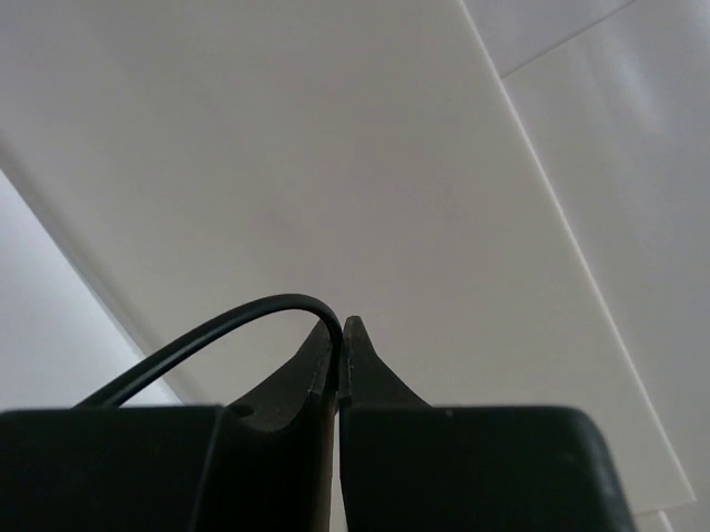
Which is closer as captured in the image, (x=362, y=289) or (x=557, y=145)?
(x=557, y=145)

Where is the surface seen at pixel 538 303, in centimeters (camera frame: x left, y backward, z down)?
(-19.6, -47.3, 3.7)

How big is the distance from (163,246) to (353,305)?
0.247 meters

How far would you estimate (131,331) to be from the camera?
0.595m

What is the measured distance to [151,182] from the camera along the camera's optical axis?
510 millimetres

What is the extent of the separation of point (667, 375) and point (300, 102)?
19.38 inches

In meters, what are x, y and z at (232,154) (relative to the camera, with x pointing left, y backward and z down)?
(0.136, -0.476, -0.125)

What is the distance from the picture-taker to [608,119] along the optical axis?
0.403 m

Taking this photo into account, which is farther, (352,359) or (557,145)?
(557,145)

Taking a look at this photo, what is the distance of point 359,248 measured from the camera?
490 mm

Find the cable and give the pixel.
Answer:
[222,321]

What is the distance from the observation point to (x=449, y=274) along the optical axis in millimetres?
480

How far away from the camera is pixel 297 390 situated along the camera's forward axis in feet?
0.276

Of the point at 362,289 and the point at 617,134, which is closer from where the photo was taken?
the point at 617,134

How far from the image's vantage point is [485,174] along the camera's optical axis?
434 mm

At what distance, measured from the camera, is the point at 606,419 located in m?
0.508

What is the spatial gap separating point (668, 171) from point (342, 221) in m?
0.320

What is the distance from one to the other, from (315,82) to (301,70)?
18 millimetres
